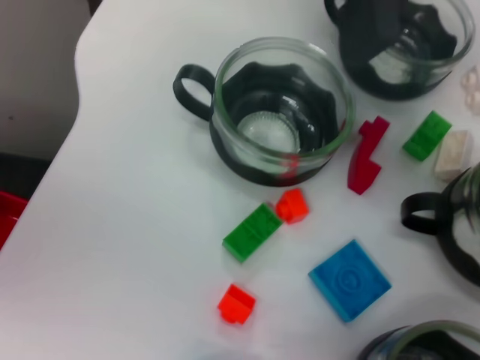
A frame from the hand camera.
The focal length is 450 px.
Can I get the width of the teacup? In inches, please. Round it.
Approx. 3 inches.

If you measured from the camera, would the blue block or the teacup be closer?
The blue block.

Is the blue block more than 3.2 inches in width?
No.

